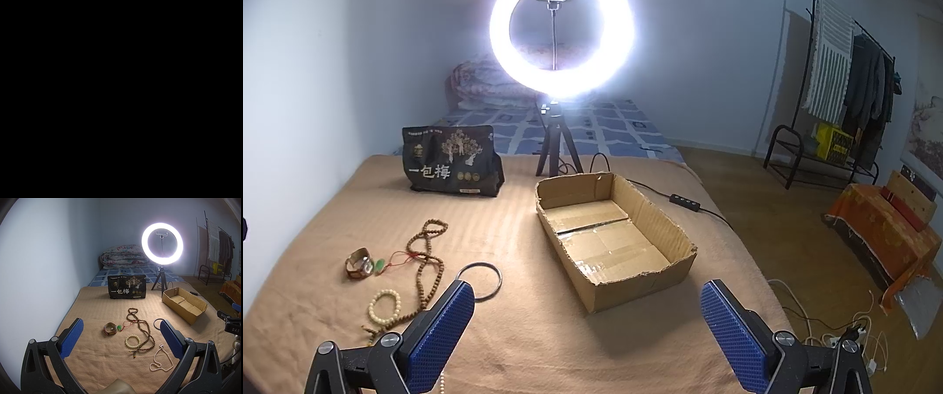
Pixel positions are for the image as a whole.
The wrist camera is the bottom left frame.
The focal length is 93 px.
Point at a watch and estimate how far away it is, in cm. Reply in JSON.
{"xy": [110, 328], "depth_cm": 38.7}
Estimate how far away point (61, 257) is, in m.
0.45
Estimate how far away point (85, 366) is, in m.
0.23
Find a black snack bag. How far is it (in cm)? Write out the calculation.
Position in the image: (127, 287)
Edge pixels: (107, 287), (146, 286)
Size in pixels = sqrt((146 - 107)^2 + (287 - 286)^2) = 39 px
Actual size ≈ 23.6 cm
Distance = focal length * actual size / size in pixels = 93 * 23.6 / 39 = 56.3 cm
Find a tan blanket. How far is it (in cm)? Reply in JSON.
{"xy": [93, 312], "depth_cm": 48.5}
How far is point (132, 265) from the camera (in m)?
1.28
